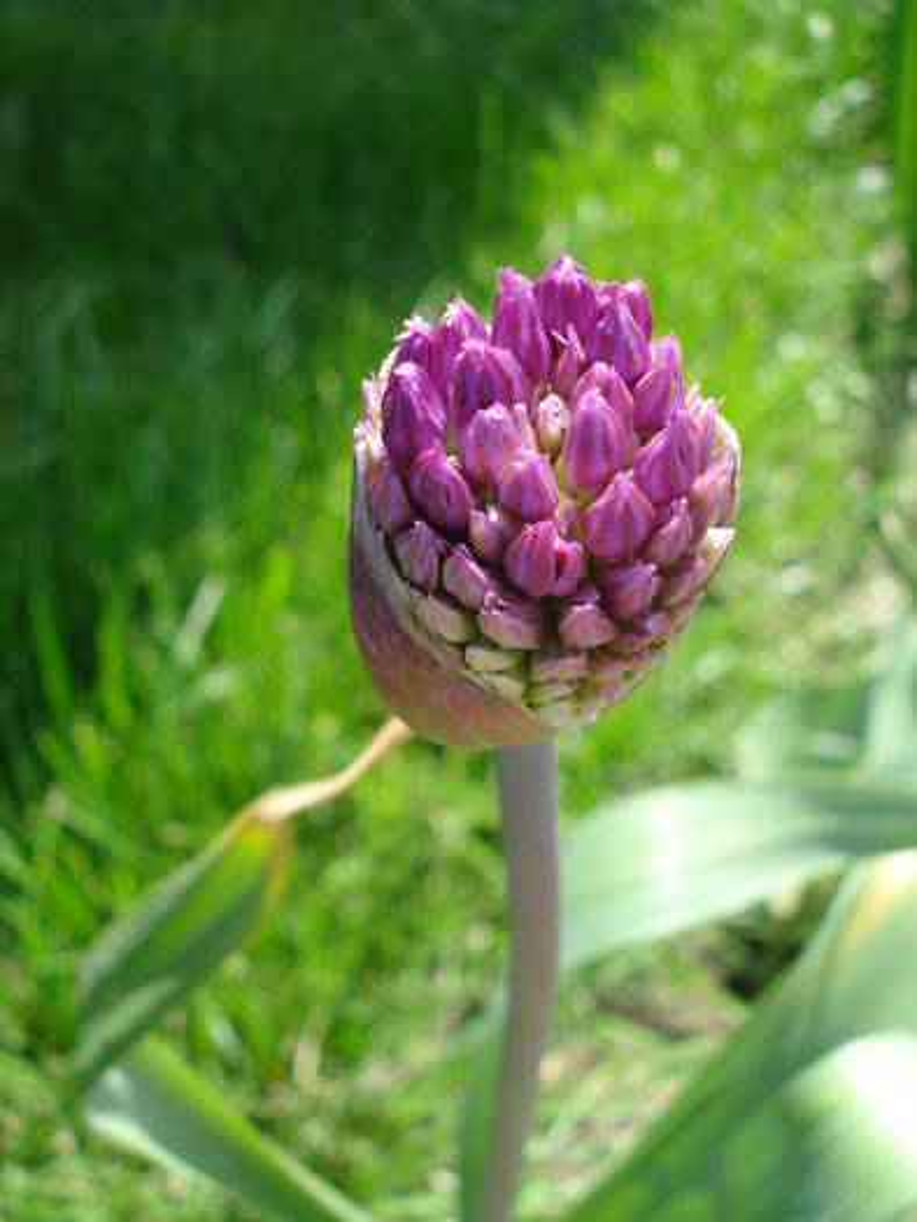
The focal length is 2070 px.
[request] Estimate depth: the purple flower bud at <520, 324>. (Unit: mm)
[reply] around 193 mm
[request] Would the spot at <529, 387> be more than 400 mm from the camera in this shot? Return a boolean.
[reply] false
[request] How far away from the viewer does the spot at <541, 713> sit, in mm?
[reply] around 194 mm
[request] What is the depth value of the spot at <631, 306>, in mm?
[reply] around 196 mm
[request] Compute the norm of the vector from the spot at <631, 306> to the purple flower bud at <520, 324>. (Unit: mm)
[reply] around 11 mm
